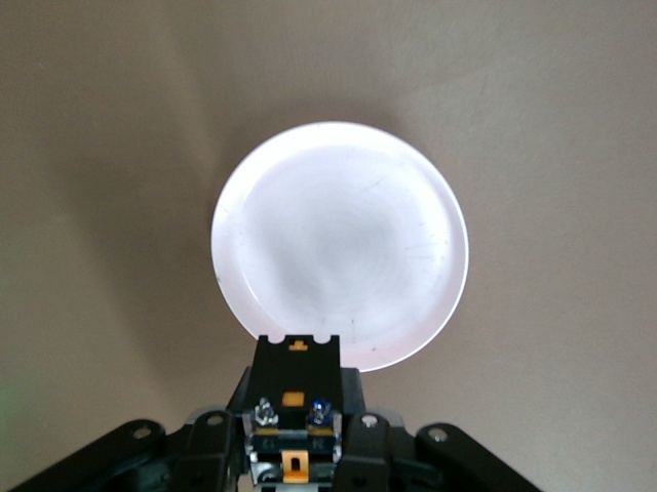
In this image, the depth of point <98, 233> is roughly 332 mm.
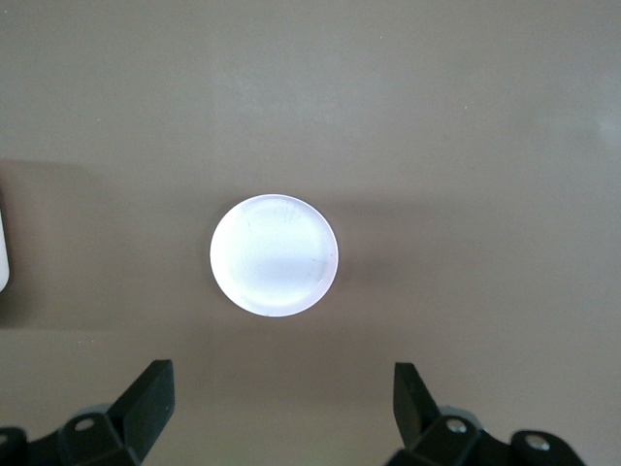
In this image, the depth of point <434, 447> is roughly 95 mm.
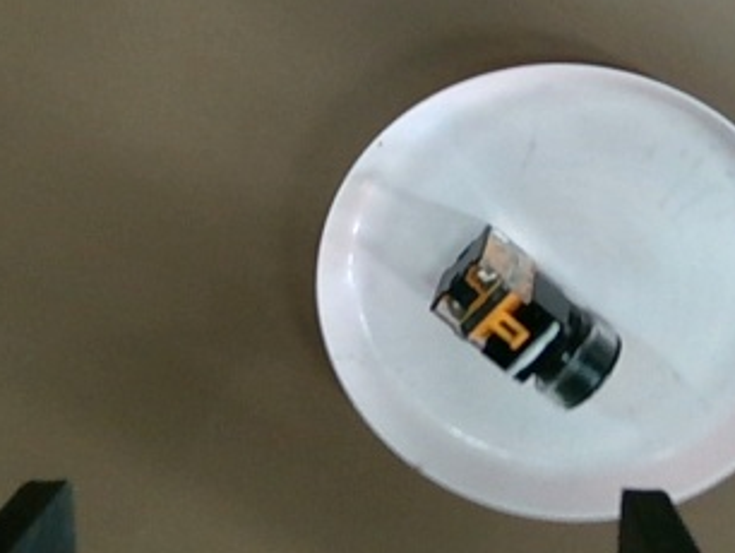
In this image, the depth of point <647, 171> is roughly 333 mm.
